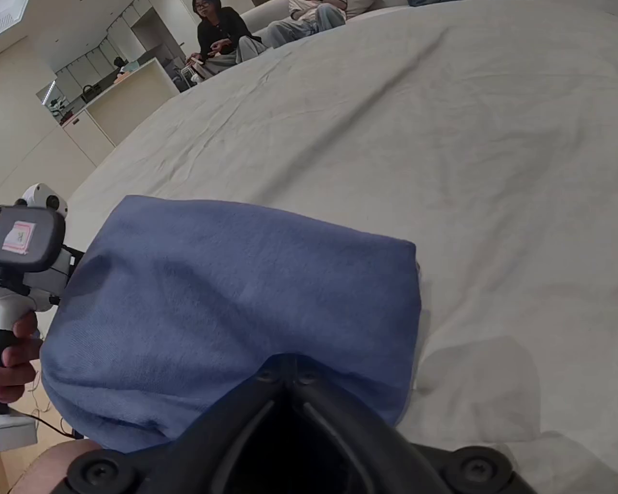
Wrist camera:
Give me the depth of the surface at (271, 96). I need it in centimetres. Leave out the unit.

36.5

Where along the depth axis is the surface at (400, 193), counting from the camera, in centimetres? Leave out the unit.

16.4

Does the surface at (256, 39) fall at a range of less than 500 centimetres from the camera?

Yes

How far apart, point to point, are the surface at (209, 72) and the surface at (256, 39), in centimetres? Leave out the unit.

49.9

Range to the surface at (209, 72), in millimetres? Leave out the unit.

1818

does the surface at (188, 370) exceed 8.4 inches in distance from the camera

No

